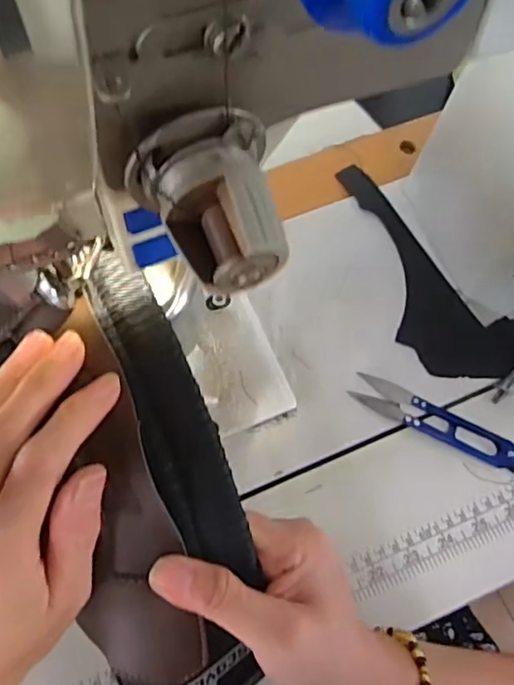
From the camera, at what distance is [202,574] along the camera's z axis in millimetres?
232

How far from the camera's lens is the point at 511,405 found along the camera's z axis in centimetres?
43.4

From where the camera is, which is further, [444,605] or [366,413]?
[366,413]

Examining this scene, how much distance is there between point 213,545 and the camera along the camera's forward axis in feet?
0.79

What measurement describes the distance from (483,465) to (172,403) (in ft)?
0.86

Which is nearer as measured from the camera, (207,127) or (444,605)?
(207,127)

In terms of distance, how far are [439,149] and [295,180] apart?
0.411ft

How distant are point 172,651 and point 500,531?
24.2 centimetres

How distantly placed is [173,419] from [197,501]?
0.113 feet

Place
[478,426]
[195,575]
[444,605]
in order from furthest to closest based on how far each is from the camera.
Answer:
[478,426]
[444,605]
[195,575]

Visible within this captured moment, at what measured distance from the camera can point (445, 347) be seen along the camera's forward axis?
44.9 cm

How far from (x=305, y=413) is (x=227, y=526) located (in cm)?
19.1

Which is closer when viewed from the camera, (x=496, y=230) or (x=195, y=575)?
(x=195, y=575)

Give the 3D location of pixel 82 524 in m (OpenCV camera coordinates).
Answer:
(-0.063, 0.066, 0.215)

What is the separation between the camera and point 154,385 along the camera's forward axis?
240 millimetres

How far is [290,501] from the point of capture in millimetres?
404

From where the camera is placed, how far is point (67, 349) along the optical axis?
9.09 inches

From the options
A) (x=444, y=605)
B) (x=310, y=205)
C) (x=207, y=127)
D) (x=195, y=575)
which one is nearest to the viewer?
(x=207, y=127)

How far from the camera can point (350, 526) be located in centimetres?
39.5

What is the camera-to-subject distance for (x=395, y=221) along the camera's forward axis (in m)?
0.48

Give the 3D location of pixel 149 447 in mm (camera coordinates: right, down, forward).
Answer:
(-43, 42, 240)

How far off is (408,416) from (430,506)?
0.205 feet

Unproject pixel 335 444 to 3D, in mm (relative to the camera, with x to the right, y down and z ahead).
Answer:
(54, 71, 416)
